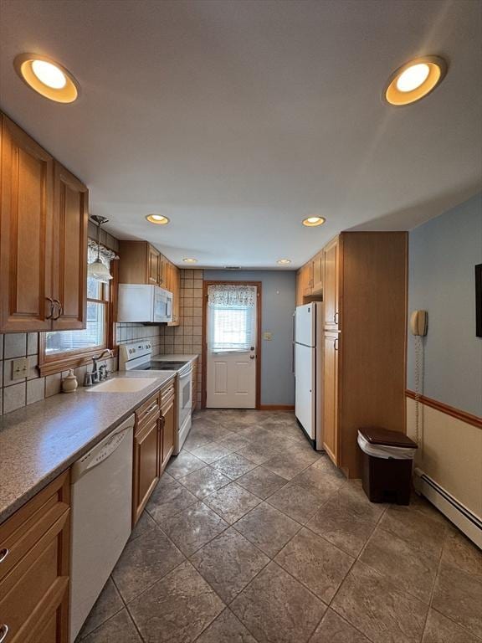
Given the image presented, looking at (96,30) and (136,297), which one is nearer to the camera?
(96,30)

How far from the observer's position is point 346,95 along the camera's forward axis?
2.98ft

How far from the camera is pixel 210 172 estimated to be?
1.40 meters

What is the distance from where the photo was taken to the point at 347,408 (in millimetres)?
2355

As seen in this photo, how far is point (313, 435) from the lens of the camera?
2871mm

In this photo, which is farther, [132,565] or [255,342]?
[255,342]

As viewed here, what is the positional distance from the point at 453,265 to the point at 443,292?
20 centimetres

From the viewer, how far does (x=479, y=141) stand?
1.15 meters

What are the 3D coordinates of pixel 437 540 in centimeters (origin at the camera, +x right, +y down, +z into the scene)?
(131, 146, 168)

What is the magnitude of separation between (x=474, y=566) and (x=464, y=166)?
2.30 meters

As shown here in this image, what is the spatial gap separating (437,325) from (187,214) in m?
2.15

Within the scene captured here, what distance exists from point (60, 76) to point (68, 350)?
166cm

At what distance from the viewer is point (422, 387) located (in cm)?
213

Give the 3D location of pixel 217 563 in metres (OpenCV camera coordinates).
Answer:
(-0.14, 1.43, 1.49)

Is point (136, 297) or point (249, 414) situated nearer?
point (136, 297)

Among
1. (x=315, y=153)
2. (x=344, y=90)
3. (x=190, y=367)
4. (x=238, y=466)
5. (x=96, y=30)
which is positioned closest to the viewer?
(x=96, y=30)

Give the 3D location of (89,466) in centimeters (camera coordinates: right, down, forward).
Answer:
(-67, 64, 111)

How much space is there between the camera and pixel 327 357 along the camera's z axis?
2689 mm

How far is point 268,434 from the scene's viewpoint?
3227 millimetres

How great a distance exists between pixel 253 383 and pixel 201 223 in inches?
109

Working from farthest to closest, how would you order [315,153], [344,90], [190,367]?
[190,367] → [315,153] → [344,90]

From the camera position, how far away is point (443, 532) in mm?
1747

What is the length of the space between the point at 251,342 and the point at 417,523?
278cm
